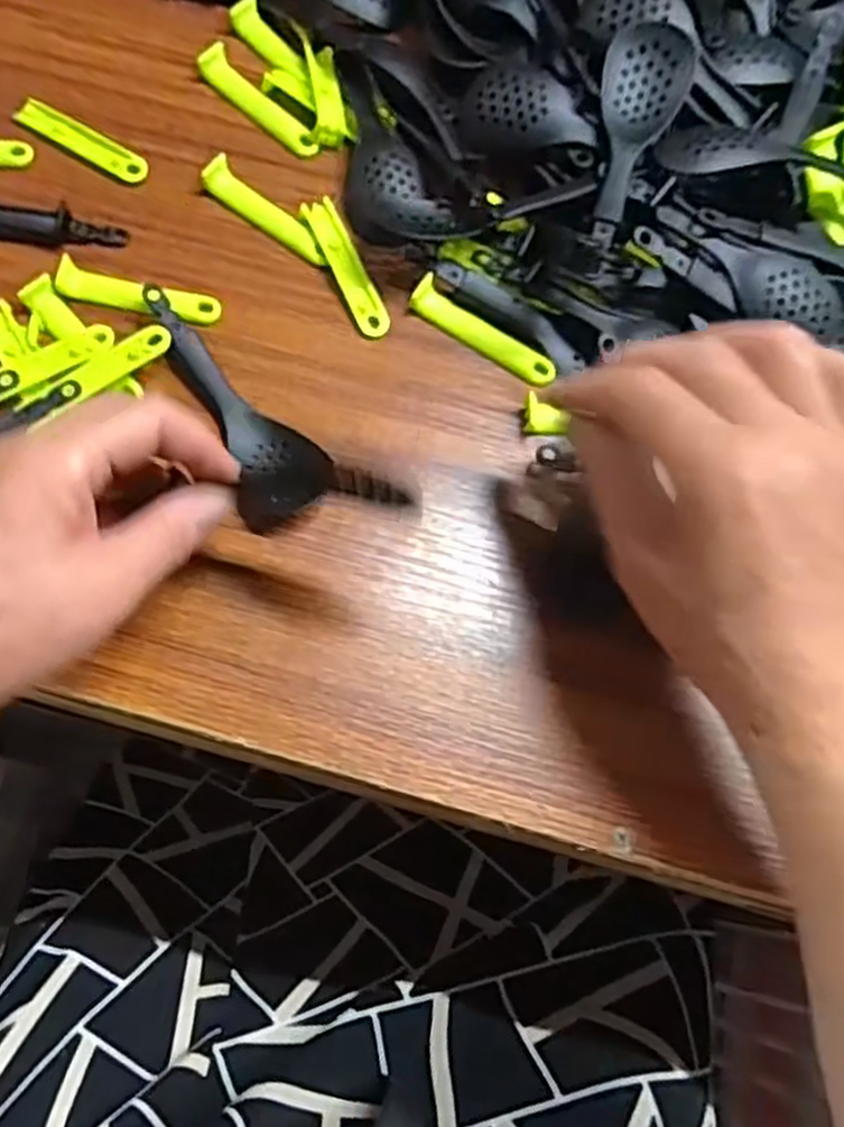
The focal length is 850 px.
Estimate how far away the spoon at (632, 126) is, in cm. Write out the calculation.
Edges: (691, 40), (593, 239)
Actual span across the line of sight ≈ 10.2 cm
Apparent span = √((691 − 593)² + (239 − 40)²) = 222 px
Depth = focal length × actual span / apparent span = 850 × 10.2 / 222 = 39.1 cm
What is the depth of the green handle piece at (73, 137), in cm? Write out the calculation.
Edges: (18, 108), (147, 178)
Actual span across the line of sight ≈ 7.4 cm
Apparent span = √((147 − 18)² + (178 − 108)²) = 147 px
Depth = focal length × actual span / apparent span = 850 × 7.4 / 147 = 42.8 cm
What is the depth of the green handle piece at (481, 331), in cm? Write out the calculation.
Edges: (414, 288), (547, 385)
Actual span across the line of sight ≈ 7.8 cm
Apparent span = √((547 − 414)² + (385 − 288)²) = 165 px
Depth = focal length × actual span / apparent span = 850 × 7.8 / 165 = 40.2 cm
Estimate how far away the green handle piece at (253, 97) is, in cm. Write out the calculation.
Edges: (201, 51), (310, 158)
Actual span across the line of sight ≈ 7.8 cm
Apparent span = √((310 − 201)² + (158 − 51)²) = 153 px
Depth = focal length × actual span / apparent span = 850 × 7.8 / 153 = 43.3 cm
